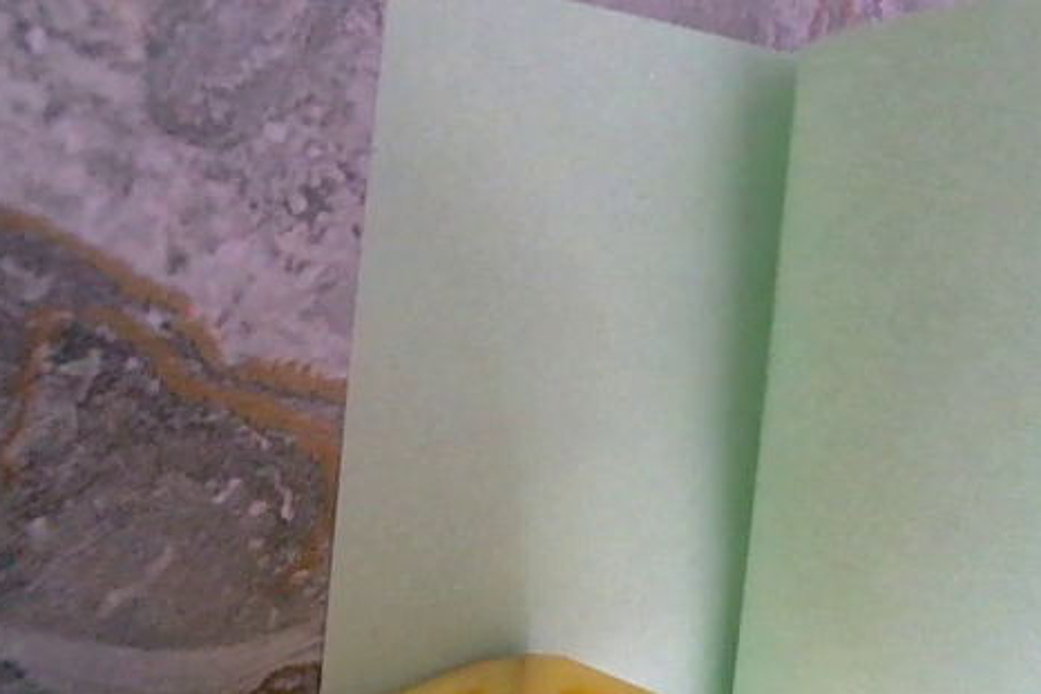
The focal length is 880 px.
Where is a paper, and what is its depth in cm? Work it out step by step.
Pixel: (575, 208)
Edges: (528, 650), (594, 8)
Span in the image = sqrt((594 - 528)^2 + (650 - 8)^2) = 645 px
Actual span: about 6.0 cm
Distance from the camera = focal length * actual span / span in the image = 880 * 6.0 / 645 = 8.2 cm
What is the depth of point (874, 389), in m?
0.081
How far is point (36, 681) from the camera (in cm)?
6.1
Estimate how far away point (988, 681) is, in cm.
8.7
